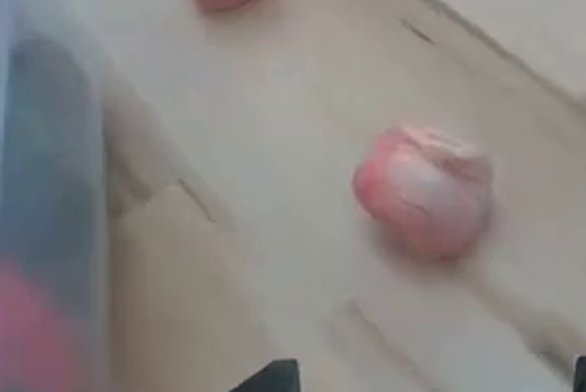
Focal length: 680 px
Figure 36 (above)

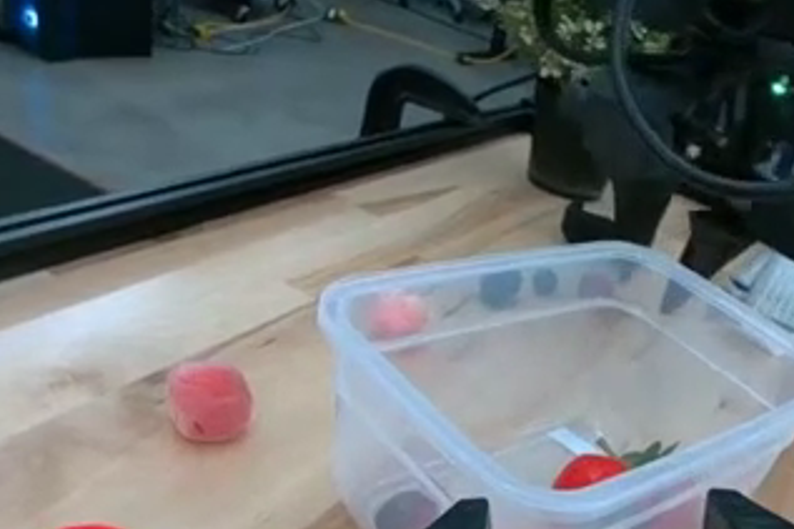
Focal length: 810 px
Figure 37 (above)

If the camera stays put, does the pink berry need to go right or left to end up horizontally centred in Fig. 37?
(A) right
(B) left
A
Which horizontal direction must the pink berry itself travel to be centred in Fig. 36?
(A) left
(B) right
A
